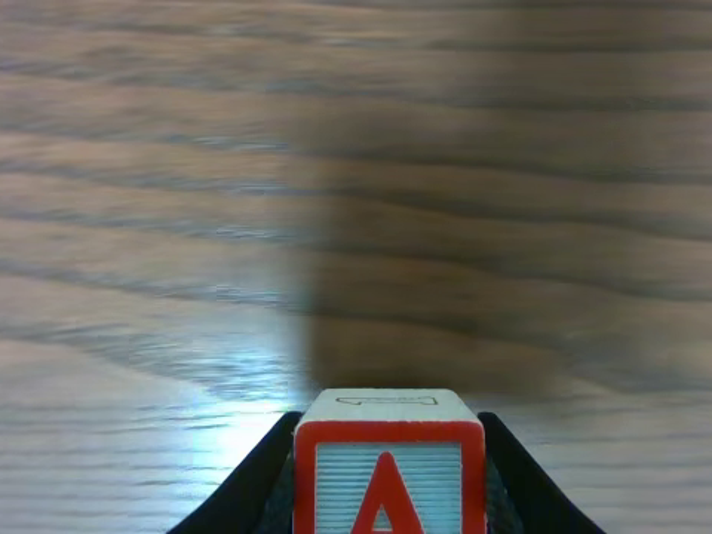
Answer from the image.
How far is the surface at (138, 505) located from the block at (389, 482)?
(A) 74 mm (B) 38 mm
(A) 74 mm
110 mm: is the block at (389, 482) farther than that from the camera?
(A) No (B) Yes
(A) No
The surface at (347, 297) closer than 200 mm to the lens?
(A) Yes (B) No
(A) Yes
